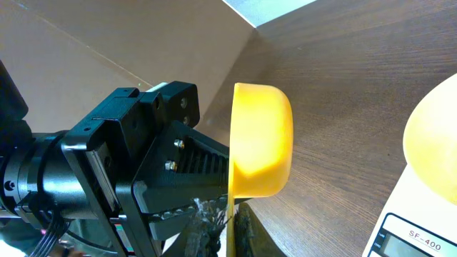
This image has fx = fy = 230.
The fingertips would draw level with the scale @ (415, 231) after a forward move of 8 centimetres.
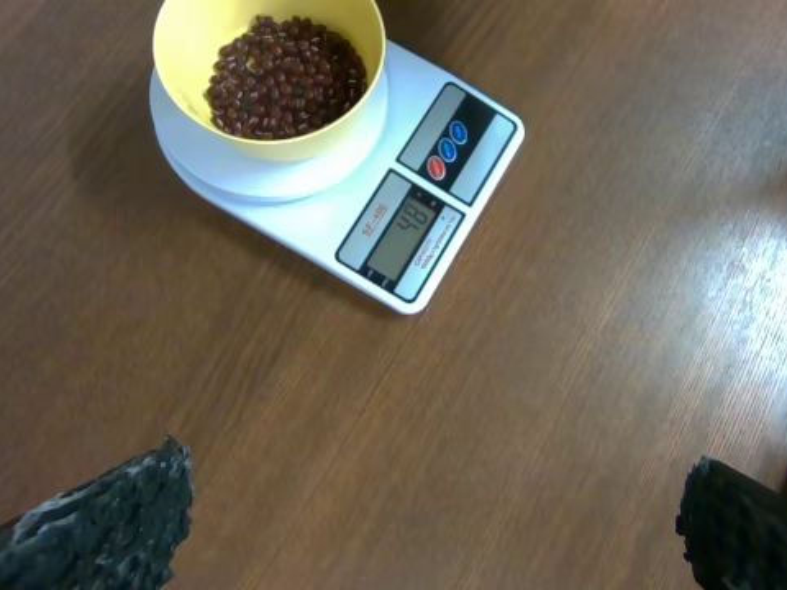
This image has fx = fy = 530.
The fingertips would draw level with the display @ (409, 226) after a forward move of 24 centimetres.
